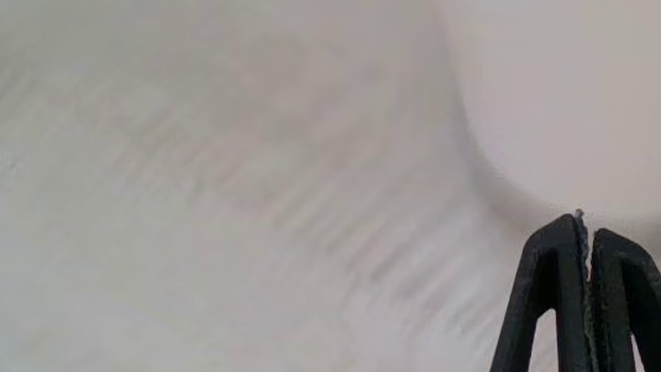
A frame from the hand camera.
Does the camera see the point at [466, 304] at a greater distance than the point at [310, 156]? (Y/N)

N

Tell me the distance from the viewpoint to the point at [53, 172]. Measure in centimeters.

66cm

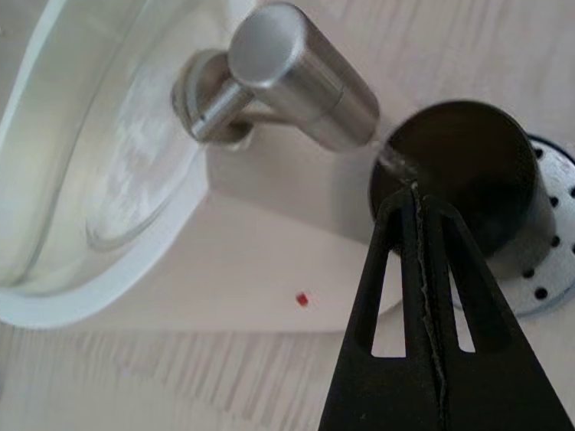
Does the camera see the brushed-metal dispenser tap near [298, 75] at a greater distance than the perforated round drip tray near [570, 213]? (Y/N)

N

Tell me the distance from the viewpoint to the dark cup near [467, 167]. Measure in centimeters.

21cm

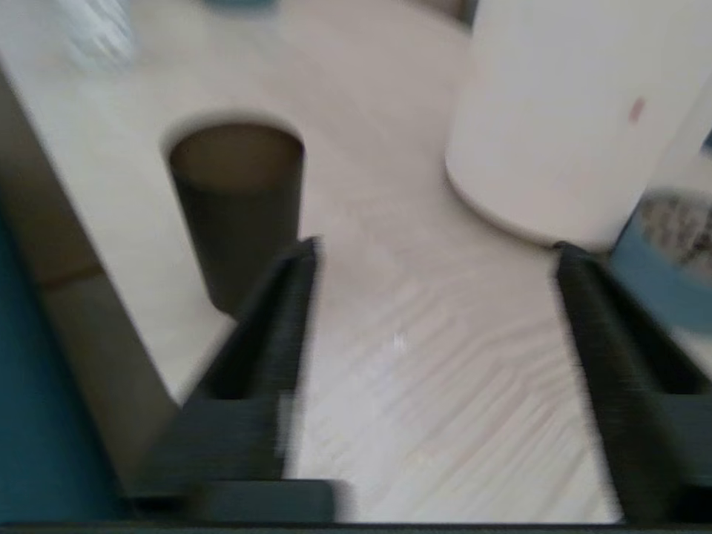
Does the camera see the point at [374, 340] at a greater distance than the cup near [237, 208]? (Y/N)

Y

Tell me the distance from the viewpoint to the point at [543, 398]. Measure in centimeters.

30cm

